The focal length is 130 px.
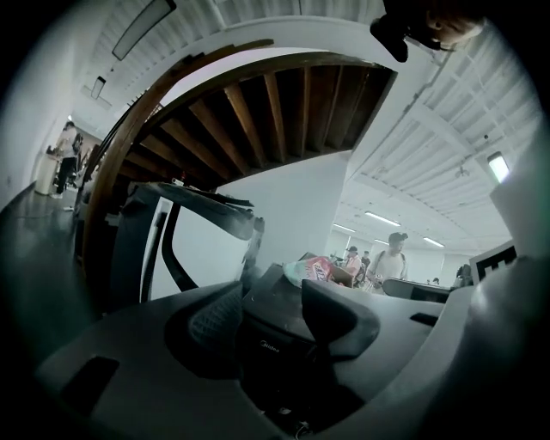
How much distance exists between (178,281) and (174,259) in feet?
0.31

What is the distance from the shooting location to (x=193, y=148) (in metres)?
1.13

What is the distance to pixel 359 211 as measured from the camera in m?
3.98

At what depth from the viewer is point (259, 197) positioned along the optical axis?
6.269 ft

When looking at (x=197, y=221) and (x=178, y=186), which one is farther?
(x=178, y=186)

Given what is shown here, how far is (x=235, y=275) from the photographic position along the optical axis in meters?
0.56

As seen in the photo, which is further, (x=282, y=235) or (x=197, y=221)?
(x=282, y=235)

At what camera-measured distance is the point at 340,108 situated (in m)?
1.10

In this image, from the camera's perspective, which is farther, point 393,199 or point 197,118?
point 393,199

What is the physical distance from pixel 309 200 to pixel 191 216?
162.8 cm

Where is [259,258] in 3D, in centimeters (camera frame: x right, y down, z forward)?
(-22.6, 61.4, 183.5)

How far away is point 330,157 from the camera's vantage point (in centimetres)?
185.9

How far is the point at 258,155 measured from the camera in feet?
5.11

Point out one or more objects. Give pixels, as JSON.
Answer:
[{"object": "small logo", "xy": [270, 347]}]

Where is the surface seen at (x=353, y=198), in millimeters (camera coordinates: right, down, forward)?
(2335, -514, 3547)

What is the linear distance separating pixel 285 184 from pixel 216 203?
1445mm

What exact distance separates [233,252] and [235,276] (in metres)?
0.13

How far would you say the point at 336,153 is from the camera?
1.86 metres
